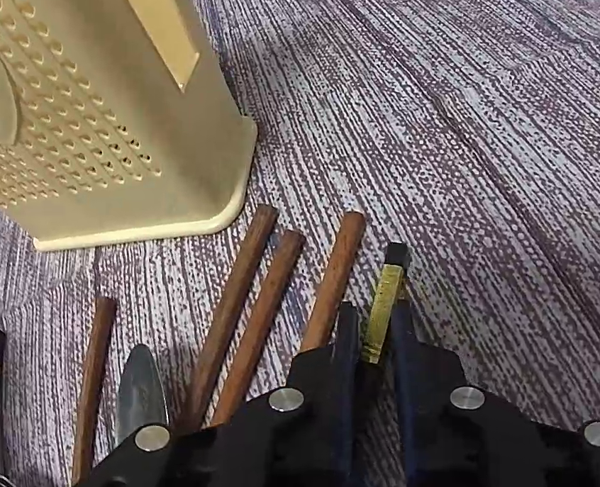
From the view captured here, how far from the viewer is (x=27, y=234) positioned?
219 mm

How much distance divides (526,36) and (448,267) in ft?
0.43

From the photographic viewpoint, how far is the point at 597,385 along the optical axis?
9.6cm

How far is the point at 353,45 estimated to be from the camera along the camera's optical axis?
20.6 cm

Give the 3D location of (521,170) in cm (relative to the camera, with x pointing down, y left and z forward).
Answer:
(-2.5, -7.8, 13.9)

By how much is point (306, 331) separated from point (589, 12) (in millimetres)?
212

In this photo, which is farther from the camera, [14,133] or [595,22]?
[595,22]

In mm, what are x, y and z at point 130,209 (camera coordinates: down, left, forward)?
(-12, 69, 167)

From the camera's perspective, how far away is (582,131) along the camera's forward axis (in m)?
0.14

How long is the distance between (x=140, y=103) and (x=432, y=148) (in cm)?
10.5

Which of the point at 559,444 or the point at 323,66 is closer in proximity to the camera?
the point at 559,444

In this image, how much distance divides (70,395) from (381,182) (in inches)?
5.97

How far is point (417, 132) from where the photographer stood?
0.16m

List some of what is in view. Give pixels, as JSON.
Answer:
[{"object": "gold band", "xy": [387, 295]}]

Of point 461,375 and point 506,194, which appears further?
point 506,194

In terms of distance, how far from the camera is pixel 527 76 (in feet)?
0.52

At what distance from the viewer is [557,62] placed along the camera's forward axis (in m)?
0.16

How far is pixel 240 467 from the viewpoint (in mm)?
65
